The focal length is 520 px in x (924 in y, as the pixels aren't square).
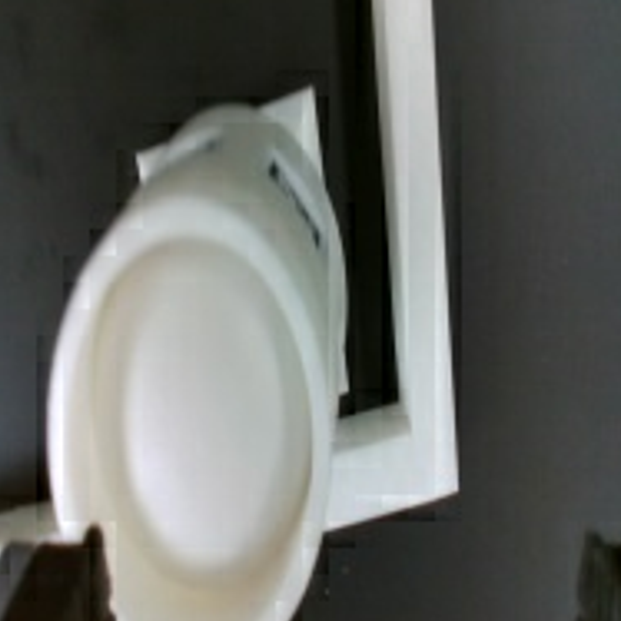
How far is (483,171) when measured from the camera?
266 millimetres

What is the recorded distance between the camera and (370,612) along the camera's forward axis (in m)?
0.288

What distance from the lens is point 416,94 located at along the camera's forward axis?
231 millimetres

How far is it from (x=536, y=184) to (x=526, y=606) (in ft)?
0.428

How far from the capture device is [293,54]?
0.255 meters

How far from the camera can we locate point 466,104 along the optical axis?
262 millimetres

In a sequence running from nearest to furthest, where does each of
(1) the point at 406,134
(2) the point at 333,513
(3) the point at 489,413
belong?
(1) the point at 406,134
(2) the point at 333,513
(3) the point at 489,413

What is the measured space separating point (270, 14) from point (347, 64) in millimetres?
39

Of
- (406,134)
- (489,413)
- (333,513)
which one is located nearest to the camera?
(406,134)

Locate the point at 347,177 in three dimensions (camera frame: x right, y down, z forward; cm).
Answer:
(1.8, -3.8, 26.3)

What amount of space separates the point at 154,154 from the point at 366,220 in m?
0.107

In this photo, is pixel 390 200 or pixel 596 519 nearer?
pixel 390 200

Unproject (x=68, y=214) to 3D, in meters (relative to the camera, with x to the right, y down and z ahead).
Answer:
(-0.119, -0.027, 0.258)

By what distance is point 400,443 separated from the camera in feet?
0.830

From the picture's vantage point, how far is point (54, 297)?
10.33 inches

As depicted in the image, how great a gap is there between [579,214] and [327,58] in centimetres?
13.7

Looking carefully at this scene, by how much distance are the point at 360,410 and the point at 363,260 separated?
0.145ft

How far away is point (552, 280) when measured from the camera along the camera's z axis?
274mm

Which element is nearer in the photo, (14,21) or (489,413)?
(14,21)

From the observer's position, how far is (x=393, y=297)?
0.859 feet

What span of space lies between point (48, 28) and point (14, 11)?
0.62 inches

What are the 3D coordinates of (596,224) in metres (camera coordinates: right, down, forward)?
(0.147, -0.025, 0.272)
